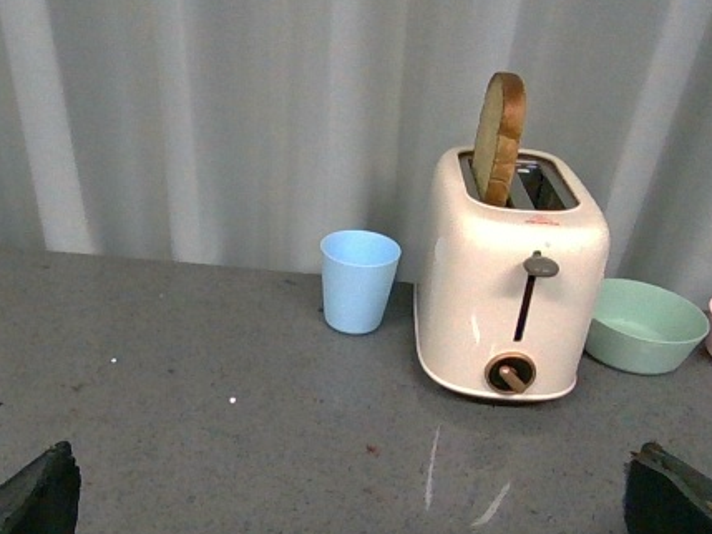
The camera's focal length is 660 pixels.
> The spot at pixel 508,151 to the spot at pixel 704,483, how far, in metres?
about 0.478 m
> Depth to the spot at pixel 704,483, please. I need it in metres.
about 0.090 m
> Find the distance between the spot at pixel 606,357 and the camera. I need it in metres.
about 0.640 m
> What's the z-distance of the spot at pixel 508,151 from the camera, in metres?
about 0.548 m
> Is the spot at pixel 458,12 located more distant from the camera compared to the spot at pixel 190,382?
yep
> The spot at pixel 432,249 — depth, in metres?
about 0.580 m
